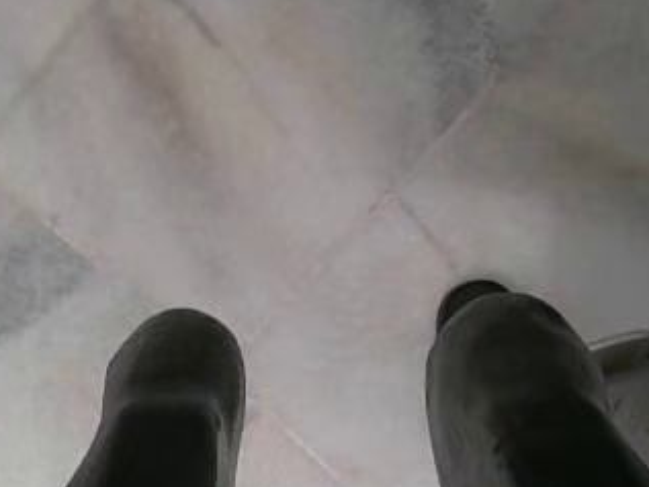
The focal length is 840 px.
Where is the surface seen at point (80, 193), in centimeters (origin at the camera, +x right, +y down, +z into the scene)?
(-18.2, -3.7, 62.2)

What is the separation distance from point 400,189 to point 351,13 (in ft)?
0.42

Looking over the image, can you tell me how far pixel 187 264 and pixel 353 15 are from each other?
0.21 meters

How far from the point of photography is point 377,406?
0.60 metres

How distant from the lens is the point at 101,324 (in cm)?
62.1

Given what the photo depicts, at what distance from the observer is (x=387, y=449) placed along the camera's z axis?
0.60 m

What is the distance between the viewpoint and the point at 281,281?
60.9 cm

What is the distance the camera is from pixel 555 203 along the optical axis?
595mm

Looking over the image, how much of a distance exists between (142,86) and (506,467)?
584 mm

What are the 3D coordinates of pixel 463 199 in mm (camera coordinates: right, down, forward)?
(97, -30, 599)

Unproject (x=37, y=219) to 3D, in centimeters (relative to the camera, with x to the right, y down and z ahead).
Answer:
(-21.6, -1.8, 62.5)

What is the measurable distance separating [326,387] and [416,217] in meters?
0.14

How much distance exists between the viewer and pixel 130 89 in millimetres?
621

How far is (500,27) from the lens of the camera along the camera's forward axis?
0.60 metres

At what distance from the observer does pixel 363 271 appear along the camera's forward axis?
0.60 m

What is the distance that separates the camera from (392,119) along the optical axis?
606 mm

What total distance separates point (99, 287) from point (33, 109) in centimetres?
14.2

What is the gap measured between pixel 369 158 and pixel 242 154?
3.59 inches
